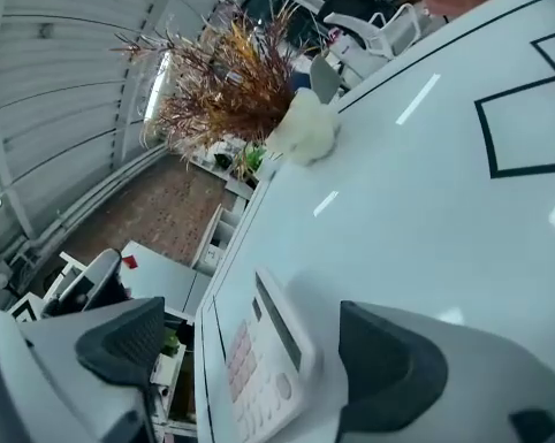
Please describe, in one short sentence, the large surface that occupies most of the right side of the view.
It is a glossy white tabletop with black lines marked on it.
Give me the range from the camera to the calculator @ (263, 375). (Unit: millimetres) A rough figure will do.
105
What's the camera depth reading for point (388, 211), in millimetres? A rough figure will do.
122
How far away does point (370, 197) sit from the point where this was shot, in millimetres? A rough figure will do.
143
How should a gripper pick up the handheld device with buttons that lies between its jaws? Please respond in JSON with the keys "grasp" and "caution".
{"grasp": "Close the jaws gently on its opposite side edges", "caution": "Avoid pressing on the screen or the buttons"}
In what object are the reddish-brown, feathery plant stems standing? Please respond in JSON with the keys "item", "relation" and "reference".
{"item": "reddish-brown plant stems", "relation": "in", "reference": "pale cream vase"}
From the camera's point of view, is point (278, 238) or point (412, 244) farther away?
point (278, 238)
